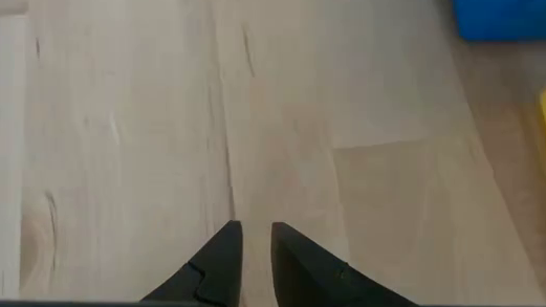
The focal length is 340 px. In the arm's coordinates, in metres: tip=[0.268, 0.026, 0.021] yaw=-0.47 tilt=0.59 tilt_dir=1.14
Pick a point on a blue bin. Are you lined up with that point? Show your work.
Blue bin: pixel (503, 12)
Where the gripper would land: (257, 239)
Error right in the image: about 0.102 m
Error up in the image: about 0.092 m
Image right, in the arm's axes = (cos(yaw), sin(yaw)) = (cos(-0.47), sin(-0.47)) = (0.892, -0.453)
Image up, in the arm's axes = (-sin(yaw), cos(yaw)) = (0.453, 0.892)
Move = error right * image right + error up * image up = 0.102 * (0.892, -0.453) + 0.092 * (0.453, 0.892) = (0.133, 0.036) m
Target = tip + move = (0.268, 0.026) + (0.133, 0.036) = (0.401, 0.062) m
Distance to move = sqrt(0.133^2 + 0.036^2) = 0.138 m
Lined up (within 0.02 m)? 0.138 >= 0.02, so no
